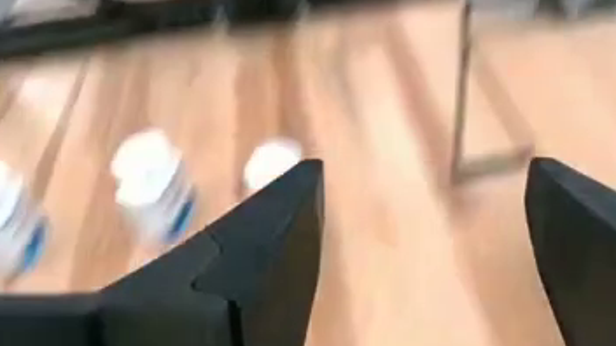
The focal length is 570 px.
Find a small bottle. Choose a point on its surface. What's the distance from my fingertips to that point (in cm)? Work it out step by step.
Where the fingertips would meet: pixel (427, 189), depth ≈ 10.9 cm
Small bottle: pixel (154, 196), depth ≈ 43.8 cm
Ahead = object depth − fingertip depth = 43.8 − 10.9 = 32.9 cm
Right of the fingertips ≈ -17.9 cm
Down from the fingertips ≈ 6.2 cm
Distance = √(ahead² + right² + down²) = √(32.9² + (-17.9)² + 6.2²) = 38.0 cm
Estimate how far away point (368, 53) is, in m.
0.714
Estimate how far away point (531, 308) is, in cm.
42.0
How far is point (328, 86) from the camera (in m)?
0.665
